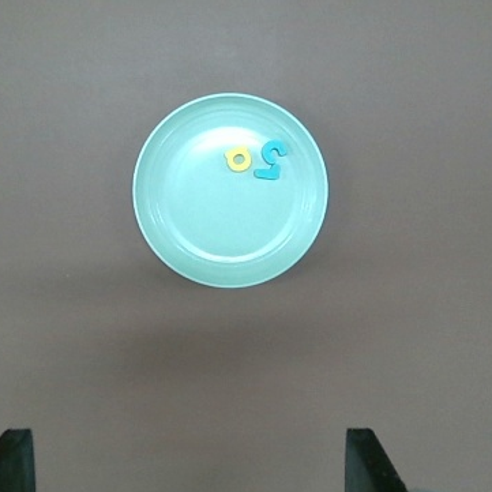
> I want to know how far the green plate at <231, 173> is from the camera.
around 553 mm
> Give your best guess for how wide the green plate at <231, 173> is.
around 198 mm
